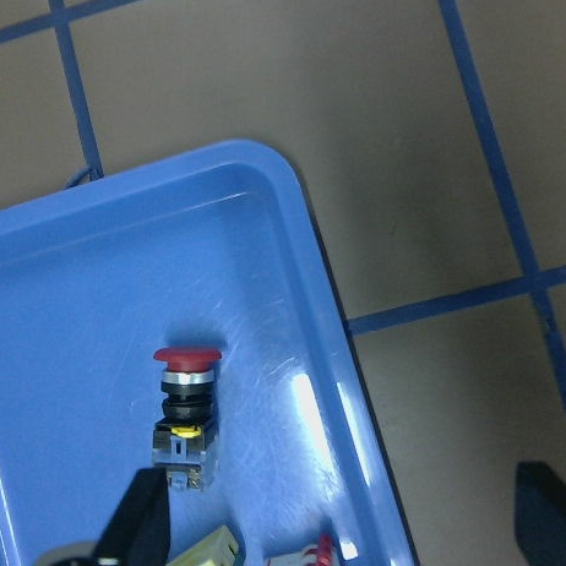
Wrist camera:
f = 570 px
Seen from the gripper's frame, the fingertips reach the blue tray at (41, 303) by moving 0.171 m left, 0.018 m up and 0.194 m forward.
